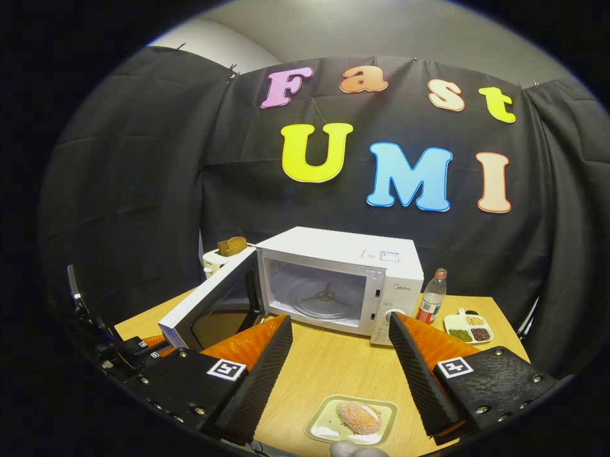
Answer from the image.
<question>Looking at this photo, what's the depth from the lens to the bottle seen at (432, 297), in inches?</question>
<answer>16.9 inches</answer>
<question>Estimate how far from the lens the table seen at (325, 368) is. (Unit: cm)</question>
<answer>35.1 centimeters</answer>
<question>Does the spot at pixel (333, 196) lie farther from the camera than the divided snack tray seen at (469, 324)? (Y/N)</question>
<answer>Y</answer>
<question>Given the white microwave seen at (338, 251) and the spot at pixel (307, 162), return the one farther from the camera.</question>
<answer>the spot at pixel (307, 162)</answer>
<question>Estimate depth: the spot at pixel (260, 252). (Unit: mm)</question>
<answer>494 millimeters</answer>
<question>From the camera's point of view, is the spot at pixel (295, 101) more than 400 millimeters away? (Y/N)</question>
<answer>Y</answer>
